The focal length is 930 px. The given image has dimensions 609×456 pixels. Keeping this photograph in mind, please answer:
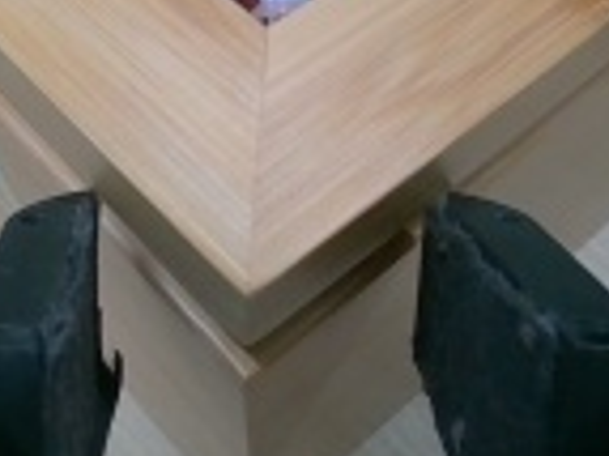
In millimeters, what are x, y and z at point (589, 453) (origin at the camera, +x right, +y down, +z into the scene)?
(21, 17, 75)

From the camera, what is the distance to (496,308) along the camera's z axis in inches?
3.19

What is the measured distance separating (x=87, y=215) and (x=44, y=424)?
2.6 cm

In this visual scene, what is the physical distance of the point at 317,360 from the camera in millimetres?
102

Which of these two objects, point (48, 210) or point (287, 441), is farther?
point (287, 441)

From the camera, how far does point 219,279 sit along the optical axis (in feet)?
0.272

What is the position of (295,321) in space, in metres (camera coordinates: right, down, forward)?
(-0.001, 0.009, 0.095)

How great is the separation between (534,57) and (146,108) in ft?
0.126

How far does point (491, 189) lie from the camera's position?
0.109 metres

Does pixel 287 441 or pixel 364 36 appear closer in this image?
pixel 364 36

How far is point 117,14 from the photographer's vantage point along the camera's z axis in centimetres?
9.3

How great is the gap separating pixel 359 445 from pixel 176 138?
10.0 centimetres

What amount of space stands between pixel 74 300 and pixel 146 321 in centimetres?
3.9

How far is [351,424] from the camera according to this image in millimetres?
154

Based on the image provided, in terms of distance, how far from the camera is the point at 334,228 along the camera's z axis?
0.277ft

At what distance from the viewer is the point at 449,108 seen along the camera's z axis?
9.1 cm

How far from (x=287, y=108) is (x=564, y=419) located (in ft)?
0.122

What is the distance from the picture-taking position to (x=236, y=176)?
85 mm

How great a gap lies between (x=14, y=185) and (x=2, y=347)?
77 millimetres

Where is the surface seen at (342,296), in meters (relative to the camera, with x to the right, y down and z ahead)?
(0.003, 0.007, 0.096)
